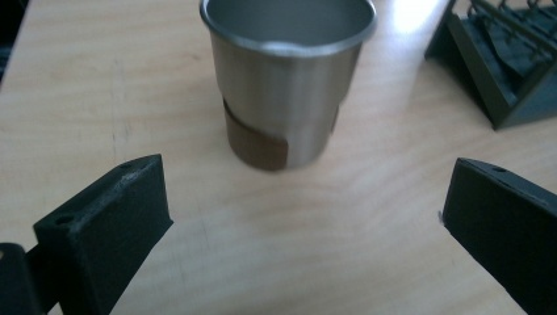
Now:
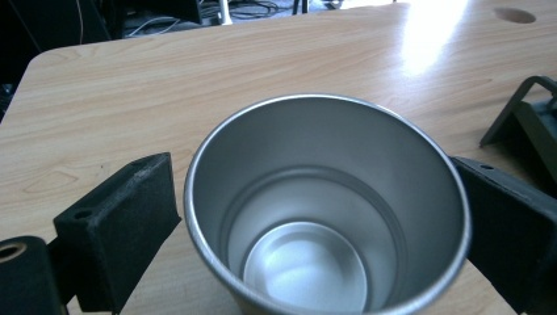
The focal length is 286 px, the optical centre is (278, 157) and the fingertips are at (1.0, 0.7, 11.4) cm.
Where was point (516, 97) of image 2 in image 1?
[447, 9]
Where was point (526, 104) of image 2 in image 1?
[454, 15]
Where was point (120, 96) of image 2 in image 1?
[125, 14]
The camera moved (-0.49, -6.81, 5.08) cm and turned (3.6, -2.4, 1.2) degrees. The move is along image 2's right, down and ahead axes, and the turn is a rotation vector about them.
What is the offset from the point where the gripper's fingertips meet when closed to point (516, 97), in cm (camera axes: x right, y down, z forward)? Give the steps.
In image 1: (447, 9)
Lens distortion: small
Without the rotation = (447, 9) rotated by (-3.6, 2.4, -1.2) degrees = (455, 24)
Parallax in y = 24 - 97 = -73 px
Pixels from centre = 24 - 157 = -133 px
Depth = (focal length × move down - pixels from centre × move ahead) / parallax = (286 × (-6.81) - (-133) × 5.08) / (-73) = (-1947.66 - (-675.64)) / (-73) = -1272.02 / (-73) = 17.4 cm
Right of the camera ≈ 14.7 cm
Down from the camera ≈ -3.7 cm
Offset = (right, down, depth) - fingertips = (14.7, -3.7, 17.4) - (1.0, 0.7, 11.4) = (13.7, -4.4, 6.0) cm
Between the fingers? no
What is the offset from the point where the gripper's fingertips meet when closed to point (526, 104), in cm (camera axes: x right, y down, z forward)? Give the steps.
In image 1: (454, 15)
Lens distortion: small
Without the rotation = (454, 15) rotated by (-3.6, 2.4, -1.2) degrees = (463, 30)
Parallax in y = 30 - 104 = -74 px
Pixels from centre = 30 - 157 = -127 px
Depth = (focal length × move down - pixels from centre × move ahead) / parallax = (286 × (-6.81) - (-127) × 5.08) / (-74) = (-1947.66 - (-645.16)) / (-74) = -1302.5 / (-74) = 17.6 cm
Right of the camera = (x - centre x) × depth / focal length = (526 - 278) × 17.6 / 286 = 15.3 cm
Down from the camera = (y - centre y) × depth / focal length = (104 - 157) × 17.6 / 286 = -3.3 cm
Offset = (right, down, depth) - fingertips = (15.3, -3.3, 17.6) - (1.0, 0.7, 11.4) = (14.3, -4.0, 6.2) cm
Between the fingers? no
